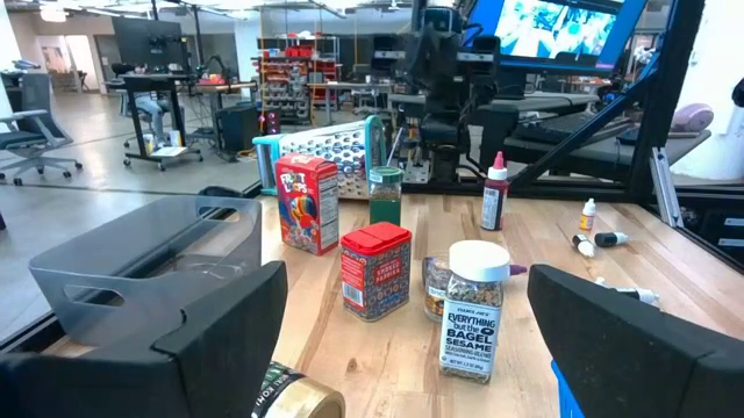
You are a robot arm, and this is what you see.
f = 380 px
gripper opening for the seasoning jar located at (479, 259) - 44 mm
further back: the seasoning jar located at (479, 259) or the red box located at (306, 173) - the red box
